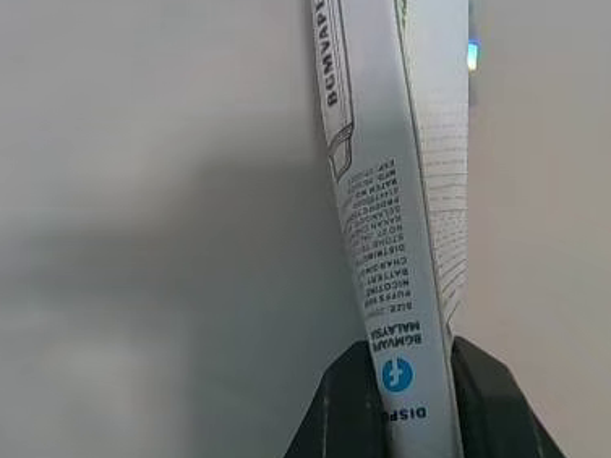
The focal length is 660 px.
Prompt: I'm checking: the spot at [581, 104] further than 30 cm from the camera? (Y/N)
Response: N

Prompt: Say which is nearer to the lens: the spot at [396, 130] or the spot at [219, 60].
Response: the spot at [396, 130]

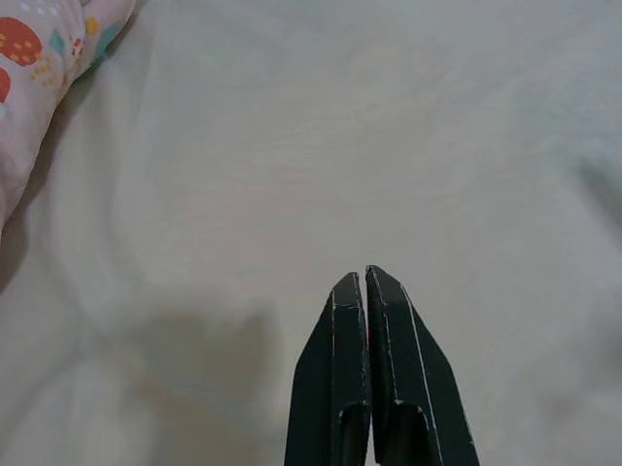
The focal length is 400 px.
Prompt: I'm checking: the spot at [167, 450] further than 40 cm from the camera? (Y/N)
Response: N

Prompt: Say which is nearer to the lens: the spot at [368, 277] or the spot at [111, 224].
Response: the spot at [368, 277]

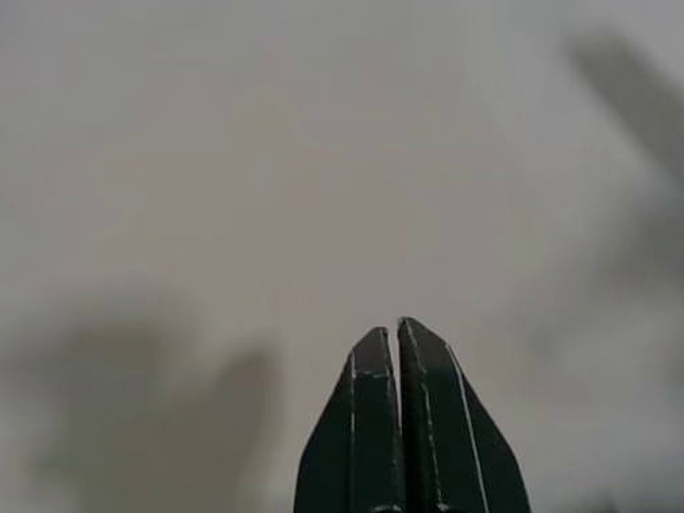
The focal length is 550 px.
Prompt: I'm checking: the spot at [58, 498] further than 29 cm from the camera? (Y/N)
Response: N

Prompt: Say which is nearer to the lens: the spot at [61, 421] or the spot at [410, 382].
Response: the spot at [410, 382]

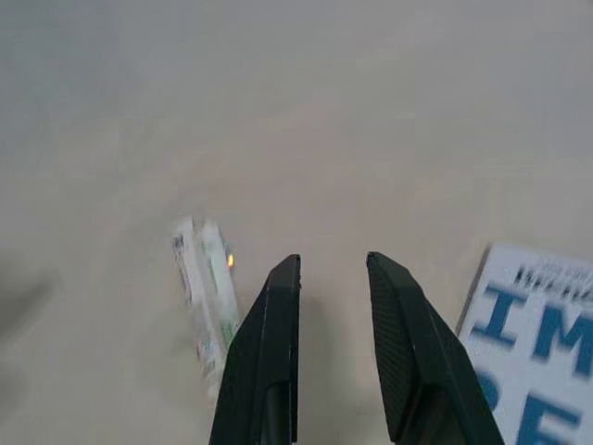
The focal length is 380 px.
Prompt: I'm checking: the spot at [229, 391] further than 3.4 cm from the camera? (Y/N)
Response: Y

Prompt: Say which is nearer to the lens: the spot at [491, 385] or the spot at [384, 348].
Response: the spot at [384, 348]

